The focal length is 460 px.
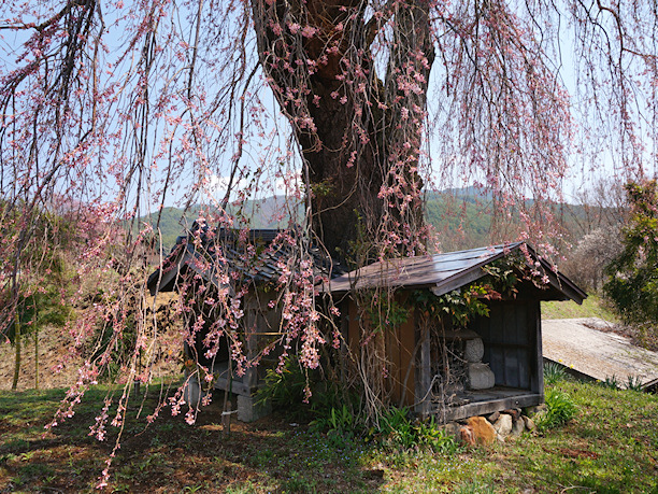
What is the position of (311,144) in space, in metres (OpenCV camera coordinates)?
(-0.26, -1.52, 6.80)

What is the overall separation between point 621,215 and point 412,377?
311 centimetres

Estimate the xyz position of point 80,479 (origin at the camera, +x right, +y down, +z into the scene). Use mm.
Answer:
(-2406, 2246, 4422)

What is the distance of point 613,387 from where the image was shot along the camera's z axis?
9.34 meters

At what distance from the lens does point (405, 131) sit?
3.42m

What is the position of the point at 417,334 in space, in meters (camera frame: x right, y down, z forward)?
(1.11, 1.09, 5.70)

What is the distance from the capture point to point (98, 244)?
8.54 ft

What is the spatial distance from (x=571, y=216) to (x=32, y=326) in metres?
10.1

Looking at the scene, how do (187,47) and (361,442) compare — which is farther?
(361,442)

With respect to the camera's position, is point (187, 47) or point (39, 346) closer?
point (187, 47)

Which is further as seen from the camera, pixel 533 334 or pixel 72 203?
pixel 533 334

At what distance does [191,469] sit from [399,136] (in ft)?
12.8

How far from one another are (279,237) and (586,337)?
1165cm

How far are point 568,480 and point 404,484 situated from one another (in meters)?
1.70

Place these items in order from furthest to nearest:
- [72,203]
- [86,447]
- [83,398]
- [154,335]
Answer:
[83,398]
[86,447]
[72,203]
[154,335]

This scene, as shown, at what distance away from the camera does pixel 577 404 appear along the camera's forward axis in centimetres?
757

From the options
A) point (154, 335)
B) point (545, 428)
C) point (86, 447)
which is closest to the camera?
point (154, 335)

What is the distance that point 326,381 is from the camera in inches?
240

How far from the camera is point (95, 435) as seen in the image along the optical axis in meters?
5.86

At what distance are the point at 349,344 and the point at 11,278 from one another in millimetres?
4150

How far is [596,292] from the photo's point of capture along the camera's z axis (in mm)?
20873

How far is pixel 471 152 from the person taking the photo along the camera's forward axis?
11.7 feet

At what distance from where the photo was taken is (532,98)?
3.63 m
